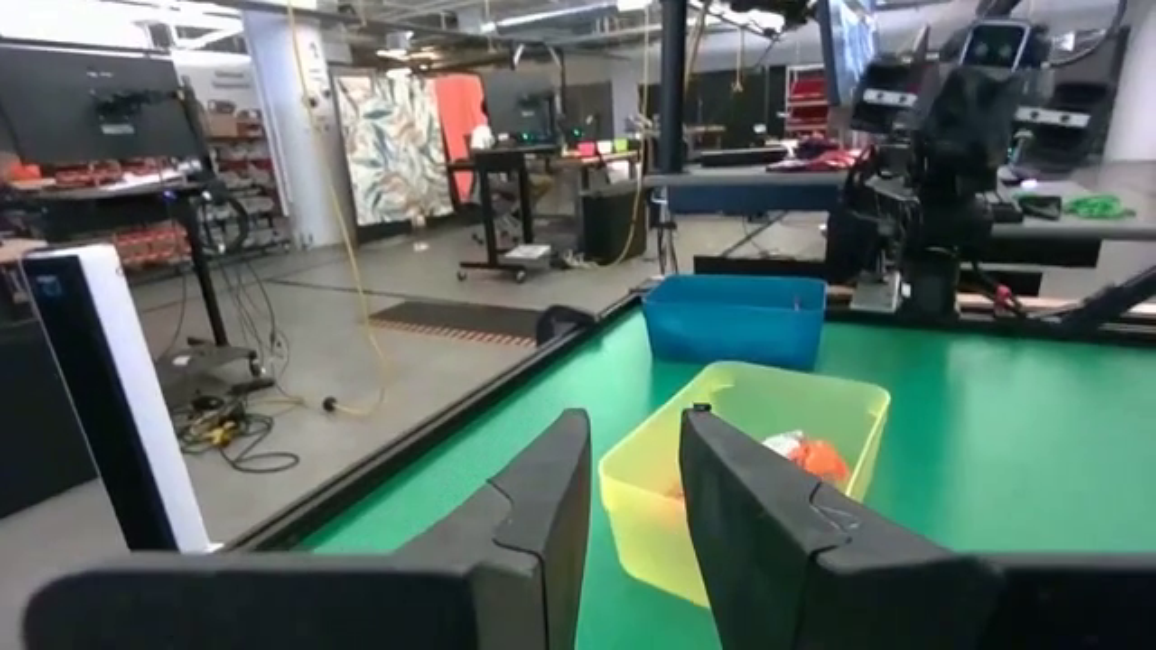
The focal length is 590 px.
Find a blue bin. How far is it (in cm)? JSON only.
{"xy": [719, 316], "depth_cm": 58.9}
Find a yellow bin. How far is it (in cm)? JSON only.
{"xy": [772, 399], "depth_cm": 43.4}
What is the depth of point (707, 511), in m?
0.09
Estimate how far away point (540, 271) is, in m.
4.65
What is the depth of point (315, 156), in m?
5.12
